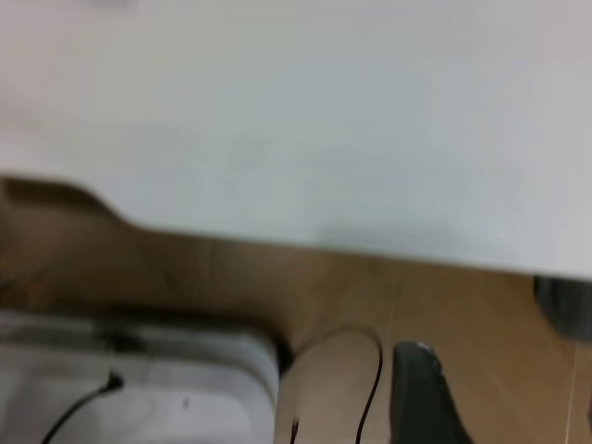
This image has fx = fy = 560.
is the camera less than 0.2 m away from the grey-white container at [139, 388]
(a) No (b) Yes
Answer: (a)
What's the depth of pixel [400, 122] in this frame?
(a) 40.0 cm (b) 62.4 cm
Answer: (a)
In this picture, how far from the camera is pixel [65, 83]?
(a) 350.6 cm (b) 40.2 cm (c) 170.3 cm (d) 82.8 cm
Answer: (b)
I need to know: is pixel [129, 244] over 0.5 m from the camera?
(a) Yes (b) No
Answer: (a)
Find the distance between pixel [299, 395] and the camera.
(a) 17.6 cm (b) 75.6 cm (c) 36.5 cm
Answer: (b)
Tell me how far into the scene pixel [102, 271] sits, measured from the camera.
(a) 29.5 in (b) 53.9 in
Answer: (a)
